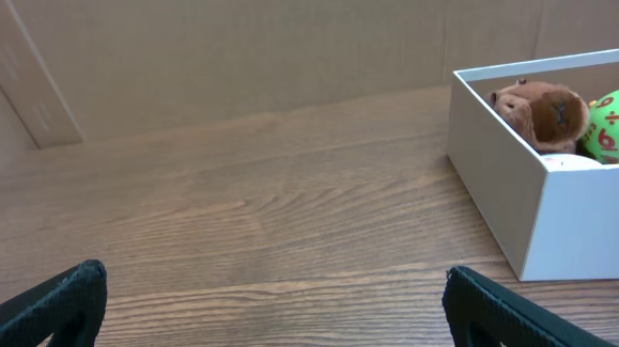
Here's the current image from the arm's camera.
1. So is the brown plush seen at (541,108) left of the fingers, or right of them?
right
2. In gripper-forward terms, how far away is the brown plush seen at (541,108) from the tips (inches)?
7.6
